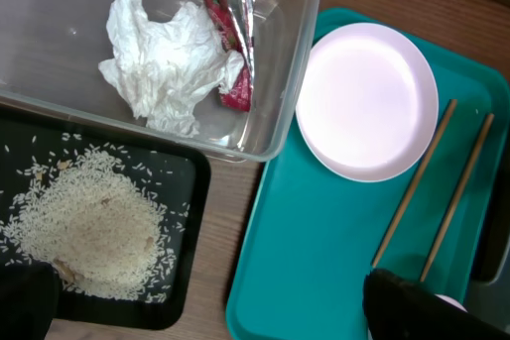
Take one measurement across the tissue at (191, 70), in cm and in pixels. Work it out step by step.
True size ≈ 12.5 cm
Edges: (113, 51), (234, 81)
Size in pixels = √((234 - 113)² + (81 - 51)²) = 125 px
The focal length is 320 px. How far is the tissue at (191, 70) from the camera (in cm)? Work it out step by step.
Distance from the camera = focal length × true size / size in pixels = 320 × 12.5 / 125 = 32.0 cm
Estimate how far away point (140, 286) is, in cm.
35.4
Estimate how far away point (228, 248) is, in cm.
37.3
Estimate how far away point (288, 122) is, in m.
0.271
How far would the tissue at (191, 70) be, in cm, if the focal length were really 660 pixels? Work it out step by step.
Distance from the camera = focal length × true size / size in pixels = 660 × 12.5 / 125 = 66.0 cm
